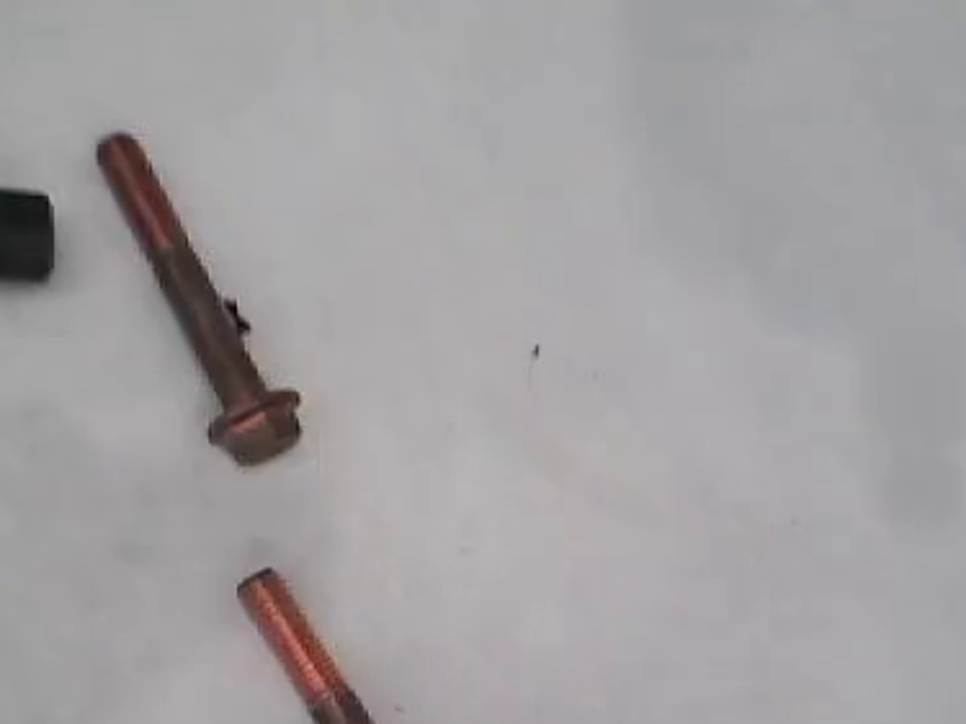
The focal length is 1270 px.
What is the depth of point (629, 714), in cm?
28.6
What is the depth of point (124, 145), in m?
0.263
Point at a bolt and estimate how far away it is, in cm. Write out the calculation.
Pixel: (256, 428)
Edges: (110, 190), (277, 453)
Size in the image = sqrt((277 - 110)^2 + (453 - 190)^2) = 312 px
Actual size: about 6.5 cm
Depth = focal length * actual size / size in the image = 1270 * 6.5 / 312 = 26.5 cm
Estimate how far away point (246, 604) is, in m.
0.250
